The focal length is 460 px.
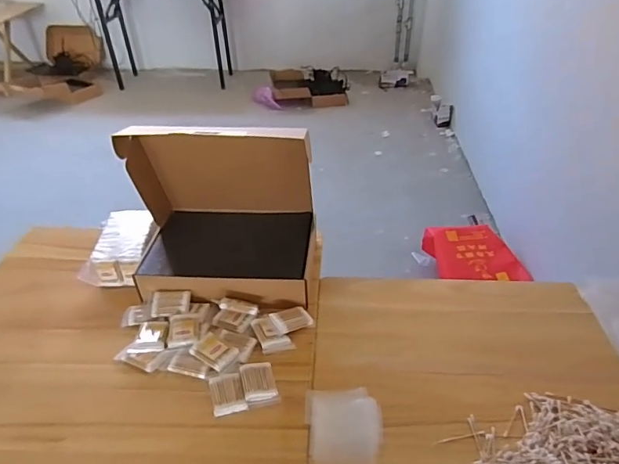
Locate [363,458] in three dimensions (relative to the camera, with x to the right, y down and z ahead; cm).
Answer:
(8.3, 35.1, 66.6)

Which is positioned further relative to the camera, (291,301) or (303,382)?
(291,301)

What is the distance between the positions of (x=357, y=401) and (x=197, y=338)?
31.9cm

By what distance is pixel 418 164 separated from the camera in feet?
7.71

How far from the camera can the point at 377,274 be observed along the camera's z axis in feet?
6.01

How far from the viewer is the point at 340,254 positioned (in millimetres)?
1893

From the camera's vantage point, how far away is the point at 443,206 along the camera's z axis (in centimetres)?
204.6

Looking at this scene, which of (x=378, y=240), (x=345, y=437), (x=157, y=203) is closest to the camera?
(x=345, y=437)

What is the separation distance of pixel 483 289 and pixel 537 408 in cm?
32.5

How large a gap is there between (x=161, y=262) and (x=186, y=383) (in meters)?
0.28

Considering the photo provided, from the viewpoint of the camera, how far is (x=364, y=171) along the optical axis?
231.3 centimetres

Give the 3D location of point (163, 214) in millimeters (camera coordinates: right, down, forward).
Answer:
(-328, -33, 1047)

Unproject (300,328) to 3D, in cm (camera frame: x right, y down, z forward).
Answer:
(-1.7, 19.5, 89.1)

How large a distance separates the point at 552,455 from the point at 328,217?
1.38m

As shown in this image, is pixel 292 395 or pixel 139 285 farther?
pixel 139 285

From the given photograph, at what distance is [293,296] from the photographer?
3.016ft

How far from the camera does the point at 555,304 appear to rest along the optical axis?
0.90m

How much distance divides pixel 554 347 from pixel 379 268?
0.99 m

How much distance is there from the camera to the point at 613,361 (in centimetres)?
79.0

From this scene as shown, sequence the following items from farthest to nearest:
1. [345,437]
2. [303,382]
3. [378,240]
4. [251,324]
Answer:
[378,240], [251,324], [303,382], [345,437]

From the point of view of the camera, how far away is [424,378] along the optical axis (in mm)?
829

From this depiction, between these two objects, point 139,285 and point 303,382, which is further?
point 139,285

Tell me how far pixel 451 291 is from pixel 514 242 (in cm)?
160.6
